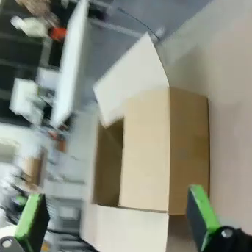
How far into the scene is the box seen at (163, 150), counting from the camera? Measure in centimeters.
about 48.9 cm

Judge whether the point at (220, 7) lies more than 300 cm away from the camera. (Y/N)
N

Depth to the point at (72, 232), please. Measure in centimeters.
about 219.1 cm

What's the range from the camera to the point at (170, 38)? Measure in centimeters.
about 224.6 cm

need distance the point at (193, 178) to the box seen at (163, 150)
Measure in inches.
about 3.2 in

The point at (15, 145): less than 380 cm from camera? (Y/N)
N

